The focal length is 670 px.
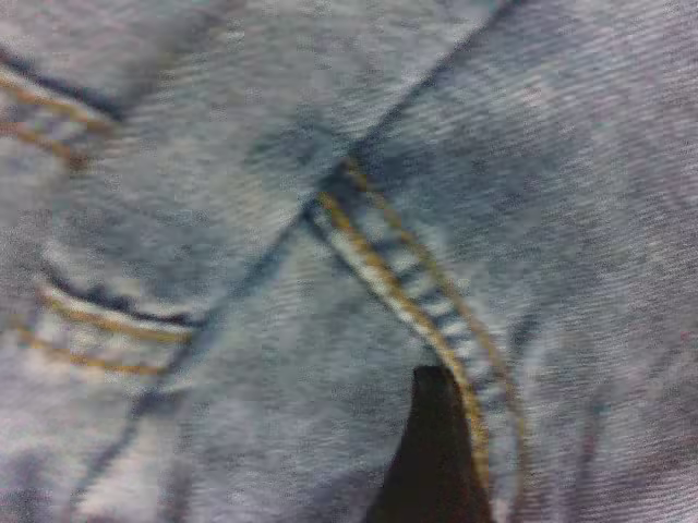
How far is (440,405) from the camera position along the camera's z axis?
10.8 cm

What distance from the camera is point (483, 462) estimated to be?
12.0 cm

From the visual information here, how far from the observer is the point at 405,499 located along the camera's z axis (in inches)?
3.28

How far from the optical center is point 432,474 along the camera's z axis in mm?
89

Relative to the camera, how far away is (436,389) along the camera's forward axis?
4.45 inches

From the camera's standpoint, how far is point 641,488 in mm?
124

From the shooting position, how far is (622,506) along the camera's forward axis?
12.5cm

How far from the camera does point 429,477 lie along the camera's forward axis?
3.48 inches
